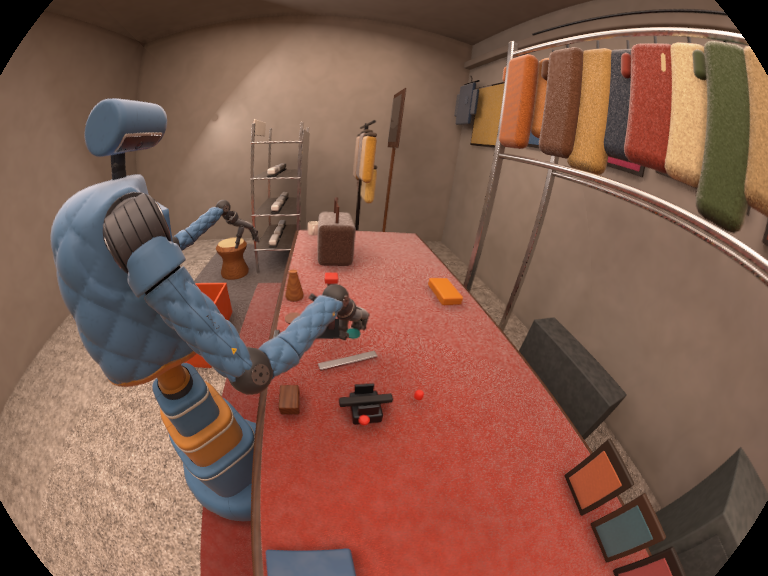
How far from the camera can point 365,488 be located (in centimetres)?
53.1

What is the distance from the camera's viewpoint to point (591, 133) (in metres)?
0.741

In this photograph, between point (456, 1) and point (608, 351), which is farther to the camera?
point (456, 1)

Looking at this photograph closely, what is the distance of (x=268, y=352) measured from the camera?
468mm

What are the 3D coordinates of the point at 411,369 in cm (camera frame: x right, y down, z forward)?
(10.0, 29.6, 92.7)

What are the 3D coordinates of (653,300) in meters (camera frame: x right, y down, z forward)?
(1.871, 0.087, 1.150)

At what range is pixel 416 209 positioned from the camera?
420.2 centimetres

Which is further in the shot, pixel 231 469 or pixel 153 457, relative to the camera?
pixel 153 457

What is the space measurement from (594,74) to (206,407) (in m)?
1.995

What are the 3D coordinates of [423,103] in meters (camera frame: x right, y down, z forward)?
(0.599, -2.798, 3.306)

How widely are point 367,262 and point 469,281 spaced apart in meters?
0.717

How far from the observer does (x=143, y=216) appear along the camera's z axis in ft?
0.836

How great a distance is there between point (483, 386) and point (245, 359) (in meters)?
0.802

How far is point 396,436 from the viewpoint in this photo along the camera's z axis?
0.681 metres

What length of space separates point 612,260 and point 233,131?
184.64 inches

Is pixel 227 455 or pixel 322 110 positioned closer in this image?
pixel 227 455

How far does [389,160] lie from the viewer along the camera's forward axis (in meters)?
3.700

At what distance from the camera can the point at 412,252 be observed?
192.6cm

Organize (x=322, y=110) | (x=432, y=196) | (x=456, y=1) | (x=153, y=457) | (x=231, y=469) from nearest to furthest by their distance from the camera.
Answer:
1. (x=231, y=469)
2. (x=153, y=457)
3. (x=456, y=1)
4. (x=322, y=110)
5. (x=432, y=196)

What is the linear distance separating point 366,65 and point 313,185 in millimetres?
2018

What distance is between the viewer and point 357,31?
252.0 cm

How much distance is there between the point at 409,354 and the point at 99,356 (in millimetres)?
975

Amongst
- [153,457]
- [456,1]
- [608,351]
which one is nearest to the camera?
[153,457]
